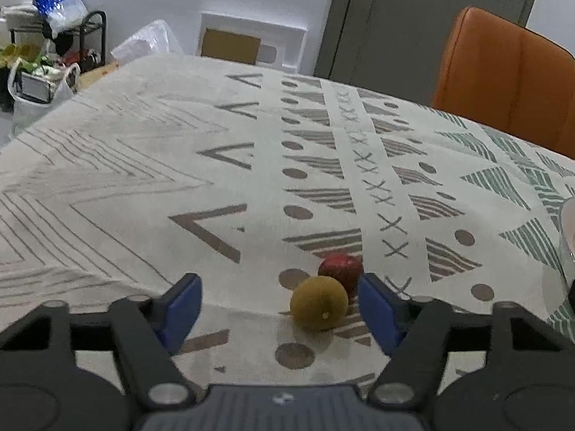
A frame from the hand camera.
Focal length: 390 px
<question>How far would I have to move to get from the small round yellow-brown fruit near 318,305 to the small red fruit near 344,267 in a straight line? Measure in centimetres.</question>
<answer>I'd say 3.1 cm.</answer>
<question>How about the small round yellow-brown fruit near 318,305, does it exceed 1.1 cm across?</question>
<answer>Yes</answer>
